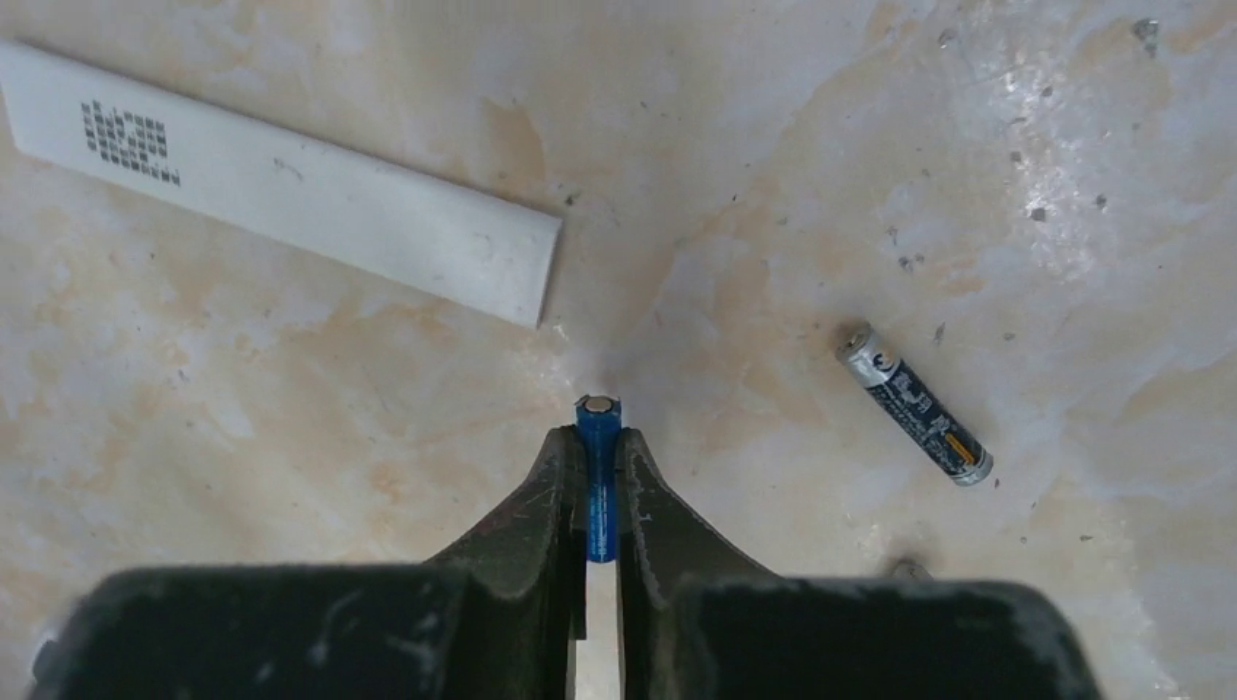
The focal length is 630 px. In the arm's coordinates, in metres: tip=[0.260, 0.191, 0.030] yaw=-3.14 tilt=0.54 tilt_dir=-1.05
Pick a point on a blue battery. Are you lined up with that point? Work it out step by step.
Blue battery: pixel (598, 409)
Spot straight below the gripper: (620, 410)
Gap right in the image ≈ 0.001 m
Gap up in the image ≈ 0.012 m
Image right, in the arm's axes = (cos(yaw), sin(yaw)) = (cos(-3.14), sin(-3.14)) = (-1.000, -0.002)
Image up, in the arm's axes = (-sin(yaw), cos(yaw)) = (0.002, -1.000)
Move = gap right · image right + gap up · image up = 0.001 · (-1.000, -0.002) + 0.012 · (0.002, -1.000) = (-0.001, -0.012) m
Target = tip + move = (0.260, 0.191) + (-0.001, -0.012) = (0.259, 0.179) m
Length of the move = √((-0.001)² + (-0.012)²) = 0.012 m
Lined up (within 0.02 m)? 0.012 < 0.02, so yes
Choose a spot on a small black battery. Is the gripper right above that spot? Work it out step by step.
Small black battery: pixel (874, 363)
Spot straight below the gripper: (620, 410)
Gap right in the image ≈ 0.058 m
Gap up in the image ≈ 0.024 m
Image right, in the arm's axes = (cos(yaw), sin(yaw)) = (cos(-3.14), sin(-3.14)) = (-1.000, -0.002)
Image up, in the arm's axes = (-sin(yaw), cos(yaw)) = (0.002, -1.000)
Move = gap right · image right + gap up · image up = 0.058 · (-1.000, -0.002) + 0.024 · (0.002, -1.000) = (-0.058, -0.024) m
Target = tip + move = (0.260, 0.191) + (-0.058, -0.024) = (0.202, 0.167) m
Length of the move = √((-0.058)² + (-0.024)²) = 0.063 m
Lined up (within 0.02 m)? 0.063 ≥ 0.02, so no
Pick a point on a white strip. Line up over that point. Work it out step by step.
White strip: pixel (349, 207)
Spot straight below the gripper: (620, 410)
Gap right in the image ≈ -0.067 m
Gap up in the image ≈ 0.049 m
Image right, in the arm's axes = (cos(yaw), sin(yaw)) = (cos(-3.14), sin(-3.14)) = (-1.000, -0.002)
Image up, in the arm's axes = (-sin(yaw), cos(yaw)) = (0.002, -1.000)
Move = gap right · image right + gap up · image up = -0.067 · (-1.000, -0.002) + 0.049 · (0.002, -1.000) = (0.067, -0.049) m
Target = tip + move = (0.260, 0.191) + (0.067, -0.049) = (0.327, 0.142) m
Length of the move = √(0.067² + (-0.049)²) = 0.083 m
Lined up to begin with (within 0.02 m)? 0.083 ≥ 0.02, so no
